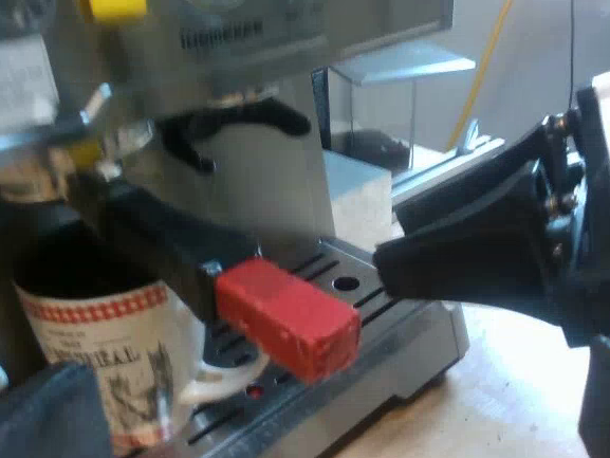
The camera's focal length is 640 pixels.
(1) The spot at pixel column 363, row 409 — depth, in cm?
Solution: 37.2 cm
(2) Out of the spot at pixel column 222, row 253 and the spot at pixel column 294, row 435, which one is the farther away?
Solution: the spot at pixel column 294, row 435
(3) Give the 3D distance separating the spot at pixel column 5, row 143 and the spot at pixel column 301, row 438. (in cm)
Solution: 21.3 cm
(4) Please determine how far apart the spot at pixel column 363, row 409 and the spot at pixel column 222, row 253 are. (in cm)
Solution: 19.7 cm
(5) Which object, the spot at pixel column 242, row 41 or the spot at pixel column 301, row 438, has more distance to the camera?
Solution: the spot at pixel column 301, row 438
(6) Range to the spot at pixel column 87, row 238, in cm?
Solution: 32.1 cm
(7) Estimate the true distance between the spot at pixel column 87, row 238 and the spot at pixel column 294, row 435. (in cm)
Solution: 14.6 cm
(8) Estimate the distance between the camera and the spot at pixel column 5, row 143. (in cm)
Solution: 20.8 cm
